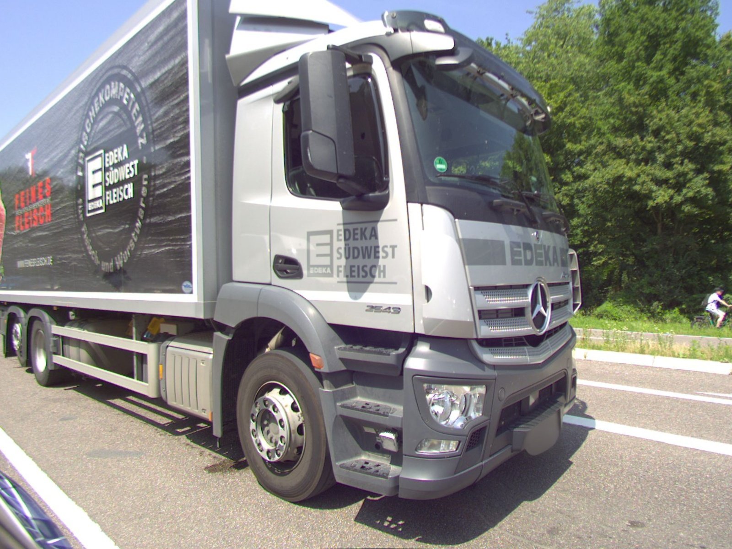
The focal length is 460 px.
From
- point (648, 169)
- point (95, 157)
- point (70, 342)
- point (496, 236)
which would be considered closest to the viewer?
point (496, 236)

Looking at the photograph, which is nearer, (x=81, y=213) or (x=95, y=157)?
(x=95, y=157)

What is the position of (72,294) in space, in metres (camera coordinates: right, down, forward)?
(-3.55, 0.24, 5.66)

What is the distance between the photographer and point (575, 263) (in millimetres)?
3593

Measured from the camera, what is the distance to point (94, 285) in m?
5.04

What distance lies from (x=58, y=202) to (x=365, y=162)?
4090mm

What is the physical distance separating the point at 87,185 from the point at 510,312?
460cm

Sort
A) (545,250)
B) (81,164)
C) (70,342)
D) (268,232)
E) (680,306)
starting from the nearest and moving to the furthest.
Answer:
(545,250) < (268,232) < (81,164) < (70,342) < (680,306)

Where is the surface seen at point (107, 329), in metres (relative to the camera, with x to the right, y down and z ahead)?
(-3.16, 0.66, 5.71)

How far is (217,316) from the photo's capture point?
11.0 feet

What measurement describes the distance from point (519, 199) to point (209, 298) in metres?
2.30

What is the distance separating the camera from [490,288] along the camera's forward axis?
99.3 inches

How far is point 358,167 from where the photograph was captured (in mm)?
4421

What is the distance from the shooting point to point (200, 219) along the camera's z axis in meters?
3.68

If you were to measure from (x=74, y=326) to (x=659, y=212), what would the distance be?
22.7 m

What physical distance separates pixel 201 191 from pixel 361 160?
1534 millimetres

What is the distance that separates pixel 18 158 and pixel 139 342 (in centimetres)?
351

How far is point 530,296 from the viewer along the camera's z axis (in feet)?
9.03

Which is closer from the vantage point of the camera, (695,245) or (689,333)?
(689,333)

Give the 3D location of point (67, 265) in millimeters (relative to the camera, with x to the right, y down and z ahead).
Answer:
(-3490, -102, 5463)

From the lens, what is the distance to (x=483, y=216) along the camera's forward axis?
2.49 m

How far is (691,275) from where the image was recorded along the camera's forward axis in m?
20.3

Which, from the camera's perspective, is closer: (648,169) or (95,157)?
(95,157)
